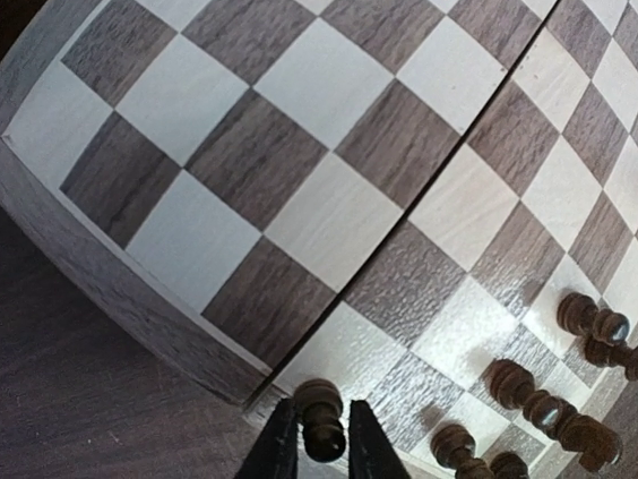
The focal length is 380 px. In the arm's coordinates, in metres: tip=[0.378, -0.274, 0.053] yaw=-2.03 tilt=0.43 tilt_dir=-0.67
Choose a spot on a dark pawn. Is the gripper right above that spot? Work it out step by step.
Dark pawn: pixel (318, 402)
Spot straight below the gripper: (324, 416)
Offset right in the image ≈ -0.001 m
Offset up in the image ≈ 0.002 m
Image right, in the arm's axes = (cos(yaw), sin(yaw)) = (cos(-2.03), sin(-2.03)) = (-0.443, -0.896)
Image up, in the arm's axes = (-sin(yaw), cos(yaw)) = (0.896, -0.443)
Move = offset right × image right + offset up × image up = -0.001 × (-0.443, -0.896) + 0.002 × (0.896, -0.443) = (0.002, 0.000) m
Target = tip + move = (0.378, -0.274) + (0.002, 0.000) = (0.380, -0.274) m
Distance to move = √(0.002² + 0.000²) = 0.002 m
Lined up (within 0.02 m)? 0.002 < 0.02, so yes
